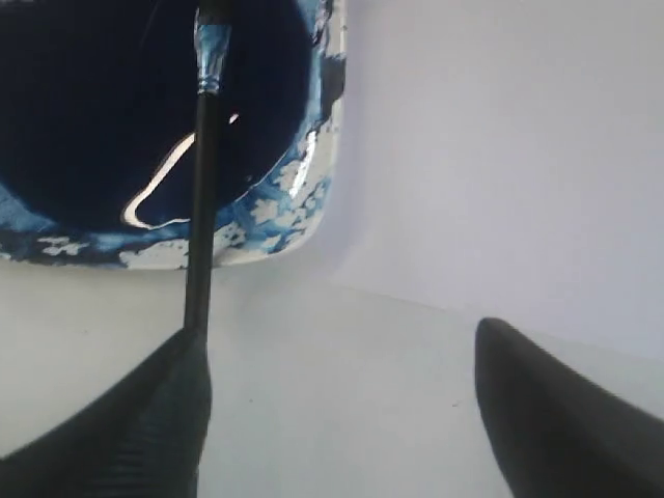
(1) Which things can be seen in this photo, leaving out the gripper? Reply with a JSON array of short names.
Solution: ["dark blue dish with a patterned rim", "black-handled brush", "white sheet", "pale tabletop"]
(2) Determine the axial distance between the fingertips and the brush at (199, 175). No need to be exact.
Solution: about 17 centimetres
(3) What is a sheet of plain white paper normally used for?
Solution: Writing, drawing or painting on
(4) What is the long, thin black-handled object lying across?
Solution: The rim of the blue dish
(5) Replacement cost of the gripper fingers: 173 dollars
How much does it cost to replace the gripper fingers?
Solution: 173 dollars
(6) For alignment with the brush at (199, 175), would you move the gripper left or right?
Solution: left
